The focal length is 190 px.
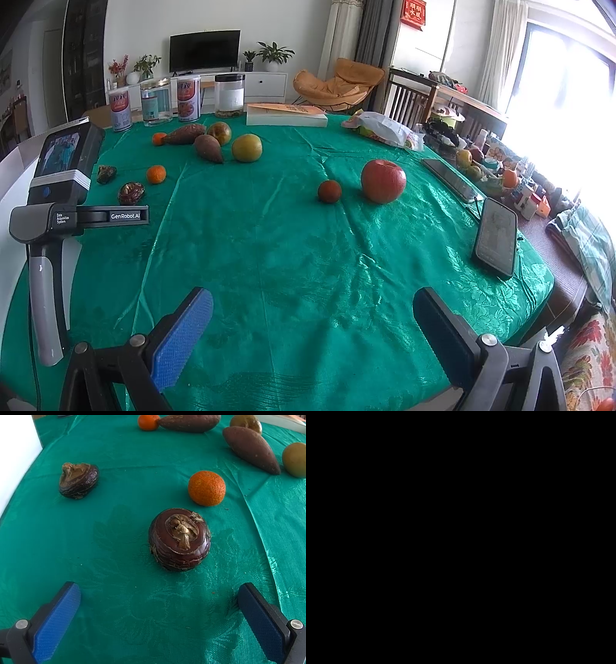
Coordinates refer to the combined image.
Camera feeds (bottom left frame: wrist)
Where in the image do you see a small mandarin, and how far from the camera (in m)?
(147, 421), 0.227 m

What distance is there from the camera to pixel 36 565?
0.127m

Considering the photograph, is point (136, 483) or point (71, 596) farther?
point (136, 483)

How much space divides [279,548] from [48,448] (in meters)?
0.321

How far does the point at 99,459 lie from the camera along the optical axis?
0.202 meters

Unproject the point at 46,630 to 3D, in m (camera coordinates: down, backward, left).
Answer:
(0.042, -0.069, 0.049)

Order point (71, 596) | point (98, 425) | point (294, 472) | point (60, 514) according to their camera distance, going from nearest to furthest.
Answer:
1. point (71, 596)
2. point (60, 514)
3. point (294, 472)
4. point (98, 425)

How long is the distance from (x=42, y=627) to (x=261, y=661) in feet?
0.406

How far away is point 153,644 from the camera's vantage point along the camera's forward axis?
97mm

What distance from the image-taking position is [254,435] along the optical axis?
17.2cm

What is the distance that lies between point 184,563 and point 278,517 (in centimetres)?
11.1

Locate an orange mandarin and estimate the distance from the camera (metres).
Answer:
(206, 488), 0.139 metres

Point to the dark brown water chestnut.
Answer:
[179, 539]

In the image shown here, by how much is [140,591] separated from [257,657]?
8.9 cm

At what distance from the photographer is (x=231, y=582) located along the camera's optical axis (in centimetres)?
11.7

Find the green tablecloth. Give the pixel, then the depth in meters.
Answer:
(130,633), 0.102 meters

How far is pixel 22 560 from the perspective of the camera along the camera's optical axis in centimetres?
12.9

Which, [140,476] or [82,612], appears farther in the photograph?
[140,476]

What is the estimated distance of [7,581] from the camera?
0.118m

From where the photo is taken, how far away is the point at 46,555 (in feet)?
0.433

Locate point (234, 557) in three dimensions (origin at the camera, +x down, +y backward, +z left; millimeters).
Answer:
(14, -127, -60)
